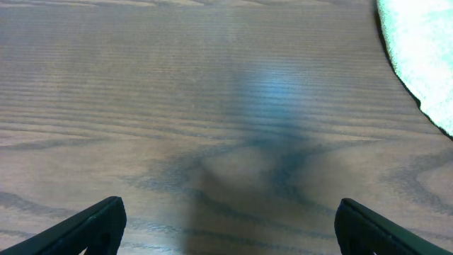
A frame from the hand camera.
Q1. Which way should you move, and how far in each direction, so you point directly at the green cloth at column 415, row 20?
A1. I'd say 21.0 centimetres to the right and 6.9 centimetres up.

Q2. If the end effector travels 9 centimetres straight along where it's pointed, does it stop short of the green cloth?
A2. yes

